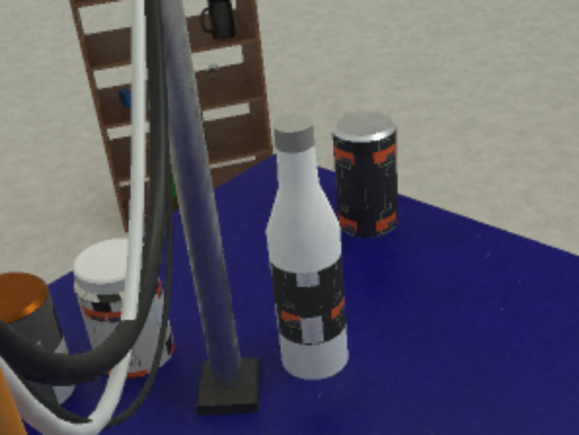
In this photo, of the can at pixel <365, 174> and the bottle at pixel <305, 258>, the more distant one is the can.
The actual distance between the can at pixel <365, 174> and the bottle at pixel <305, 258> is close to 9.1 inches.
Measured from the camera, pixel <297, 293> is 27.0 inches away.
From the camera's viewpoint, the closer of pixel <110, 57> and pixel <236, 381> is pixel <236, 381>.
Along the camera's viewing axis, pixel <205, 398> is 27.7 inches out.
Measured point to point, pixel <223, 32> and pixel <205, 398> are 77.0 inches apart.
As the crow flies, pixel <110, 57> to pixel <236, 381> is 76.8 inches.
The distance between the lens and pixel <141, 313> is 16.1 inches.
